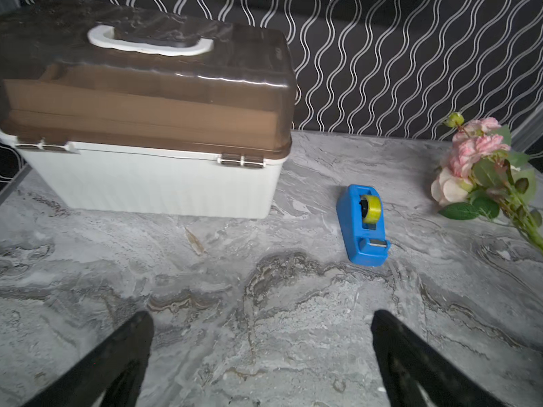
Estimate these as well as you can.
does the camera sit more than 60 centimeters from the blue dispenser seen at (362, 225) no
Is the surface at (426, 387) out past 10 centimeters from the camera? no
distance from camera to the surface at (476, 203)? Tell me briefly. Somewhere near 38.6 centimeters.
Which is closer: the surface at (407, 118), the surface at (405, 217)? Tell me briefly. The surface at (405, 217) is closer.
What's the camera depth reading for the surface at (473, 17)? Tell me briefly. The surface at (473, 17) sits about 42.7 centimeters away.
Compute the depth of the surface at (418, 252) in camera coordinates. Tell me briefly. The camera is 38.5 centimeters from the surface at (418, 252).
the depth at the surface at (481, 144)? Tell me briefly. The camera is 36.3 centimeters from the surface at (481, 144).
